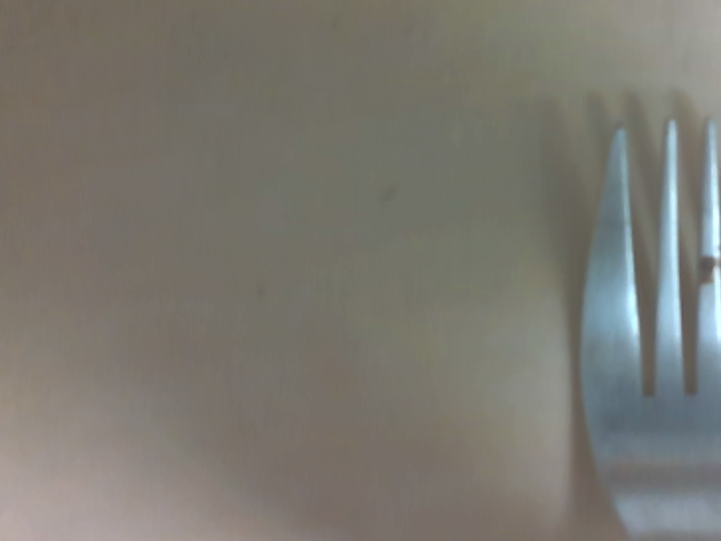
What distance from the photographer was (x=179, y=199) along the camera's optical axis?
0.161m

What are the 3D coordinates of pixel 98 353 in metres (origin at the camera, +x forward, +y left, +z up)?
(0.163, 0.035, -0.011)

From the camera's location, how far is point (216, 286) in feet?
0.531

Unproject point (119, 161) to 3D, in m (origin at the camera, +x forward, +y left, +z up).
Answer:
(0.161, 0.032, 0.015)

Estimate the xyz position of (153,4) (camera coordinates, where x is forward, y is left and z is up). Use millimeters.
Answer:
(160, 27, 35)

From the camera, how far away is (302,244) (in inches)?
6.33

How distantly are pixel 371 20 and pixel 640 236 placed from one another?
4.6cm

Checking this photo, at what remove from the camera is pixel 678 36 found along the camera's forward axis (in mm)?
156

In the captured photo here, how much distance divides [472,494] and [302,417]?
2.5 cm

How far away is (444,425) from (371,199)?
3.2 cm

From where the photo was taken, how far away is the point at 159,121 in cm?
16.1

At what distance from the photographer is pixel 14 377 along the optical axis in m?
0.164

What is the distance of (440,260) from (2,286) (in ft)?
0.190

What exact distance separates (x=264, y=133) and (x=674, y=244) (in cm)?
5.6

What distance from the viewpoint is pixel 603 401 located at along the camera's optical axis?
0.154m

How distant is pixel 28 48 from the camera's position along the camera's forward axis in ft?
0.529

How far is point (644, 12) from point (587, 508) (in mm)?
67

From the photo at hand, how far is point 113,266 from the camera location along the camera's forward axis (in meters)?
0.163
